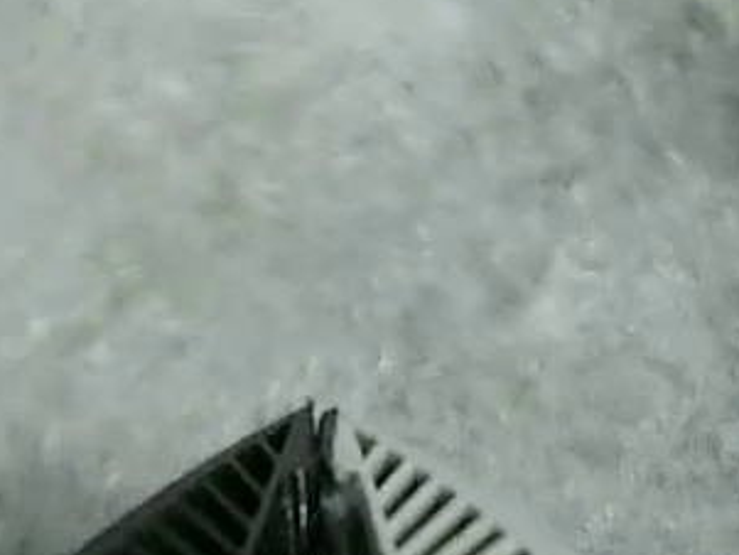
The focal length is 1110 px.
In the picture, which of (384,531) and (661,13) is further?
(661,13)

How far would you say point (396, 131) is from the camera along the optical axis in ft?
0.953

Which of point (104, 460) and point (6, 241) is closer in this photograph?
point (104, 460)

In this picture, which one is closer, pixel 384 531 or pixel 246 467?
pixel 384 531

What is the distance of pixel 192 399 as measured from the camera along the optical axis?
285mm

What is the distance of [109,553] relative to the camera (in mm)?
105

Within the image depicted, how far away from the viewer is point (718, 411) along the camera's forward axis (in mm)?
252

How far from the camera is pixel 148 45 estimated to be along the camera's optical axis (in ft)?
1.047

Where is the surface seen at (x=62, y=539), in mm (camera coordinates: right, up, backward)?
(-79, -67, -285)

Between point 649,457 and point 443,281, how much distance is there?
6.5cm

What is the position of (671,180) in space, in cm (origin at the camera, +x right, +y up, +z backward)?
(7.3, 2.3, -26.7)

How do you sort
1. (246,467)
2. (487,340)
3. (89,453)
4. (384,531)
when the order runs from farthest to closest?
(89,453) > (487,340) > (246,467) > (384,531)

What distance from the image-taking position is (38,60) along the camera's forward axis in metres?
0.328

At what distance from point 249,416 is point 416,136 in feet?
0.275

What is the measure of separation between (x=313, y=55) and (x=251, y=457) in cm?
19.7

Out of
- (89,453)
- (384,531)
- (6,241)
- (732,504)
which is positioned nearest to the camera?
(384,531)

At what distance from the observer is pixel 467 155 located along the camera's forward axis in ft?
0.928

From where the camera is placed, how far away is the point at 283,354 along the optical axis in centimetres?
28.1

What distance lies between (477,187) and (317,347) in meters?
0.057

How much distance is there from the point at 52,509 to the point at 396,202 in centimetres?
11.9

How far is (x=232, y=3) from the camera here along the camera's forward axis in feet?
1.034

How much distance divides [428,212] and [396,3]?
0.203 ft

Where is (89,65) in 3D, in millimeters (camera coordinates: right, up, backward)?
(-81, 62, -323)
